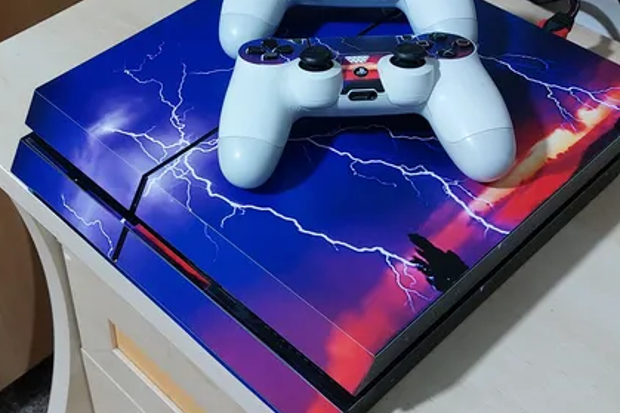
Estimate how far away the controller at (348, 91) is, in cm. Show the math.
Edge pixels: (218, 117), (508, 109)
Physical span ≈ 16.2 cm
Span in pixels = √((508 − 218)² + (117 − 109)²) = 290 px
Focal length ≈ 770 px
Depth = focal length × physical span / span in pixels = 770 × 16.2 / 290 = 43.0 cm
